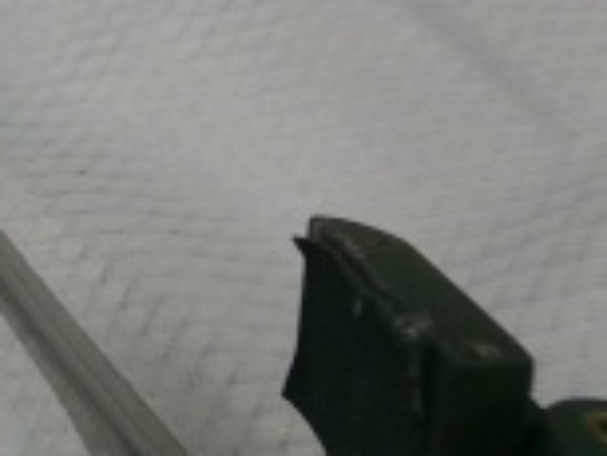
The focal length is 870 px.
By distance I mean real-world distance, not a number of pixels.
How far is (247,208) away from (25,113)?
0.056 metres

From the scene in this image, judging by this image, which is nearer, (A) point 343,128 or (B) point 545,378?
(B) point 545,378

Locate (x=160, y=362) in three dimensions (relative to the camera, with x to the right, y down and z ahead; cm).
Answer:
(-2.7, 2.5, 16.1)

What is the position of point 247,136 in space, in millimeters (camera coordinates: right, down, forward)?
(-13, -20, 191)

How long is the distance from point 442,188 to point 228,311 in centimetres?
5.1

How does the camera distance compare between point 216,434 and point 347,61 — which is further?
point 347,61

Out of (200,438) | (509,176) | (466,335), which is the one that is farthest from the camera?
(509,176)

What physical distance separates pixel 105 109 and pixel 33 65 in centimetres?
2.2

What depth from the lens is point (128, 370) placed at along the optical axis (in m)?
0.160

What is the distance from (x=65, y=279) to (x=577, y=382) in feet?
0.315

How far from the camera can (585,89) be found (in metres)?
0.199

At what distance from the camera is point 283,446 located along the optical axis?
0.154 meters

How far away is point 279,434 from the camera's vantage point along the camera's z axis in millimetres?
155

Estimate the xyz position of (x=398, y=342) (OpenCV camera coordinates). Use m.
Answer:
(0.008, 0.010, 0.081)

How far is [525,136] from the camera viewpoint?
0.632ft

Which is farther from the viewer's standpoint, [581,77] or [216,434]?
[581,77]

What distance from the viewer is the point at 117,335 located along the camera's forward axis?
16.4cm

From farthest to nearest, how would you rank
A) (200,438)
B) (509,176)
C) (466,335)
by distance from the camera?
(509,176), (200,438), (466,335)

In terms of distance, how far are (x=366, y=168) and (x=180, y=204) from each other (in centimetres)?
3.9

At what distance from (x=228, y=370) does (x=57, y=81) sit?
8.2 centimetres

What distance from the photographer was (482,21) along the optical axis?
20.7 centimetres

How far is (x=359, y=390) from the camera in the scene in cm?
8.9

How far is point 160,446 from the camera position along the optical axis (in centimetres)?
15.4
